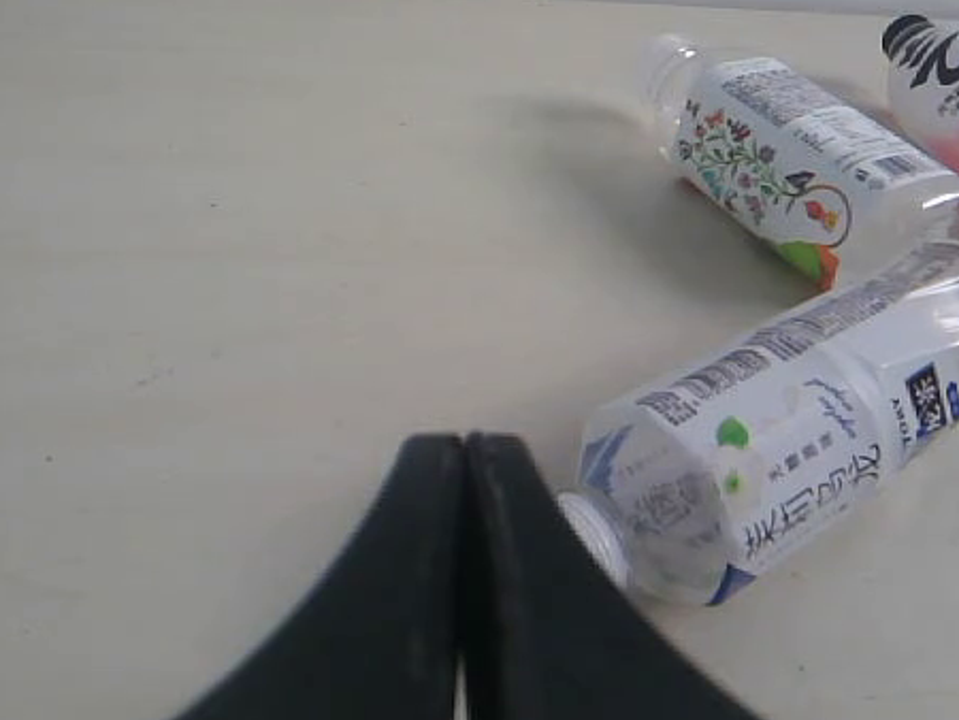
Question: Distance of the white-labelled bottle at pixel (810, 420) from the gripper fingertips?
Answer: Approximately 21.5 centimeters

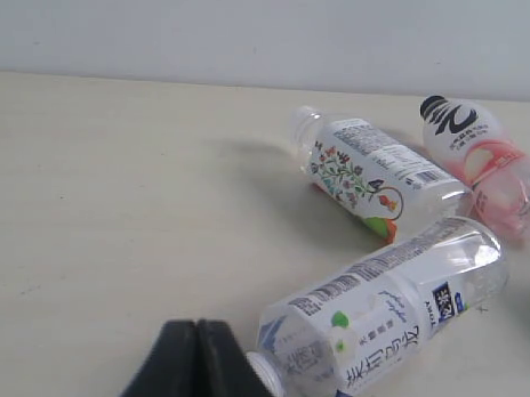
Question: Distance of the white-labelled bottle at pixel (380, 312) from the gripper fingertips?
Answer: Approximately 21.5 centimeters

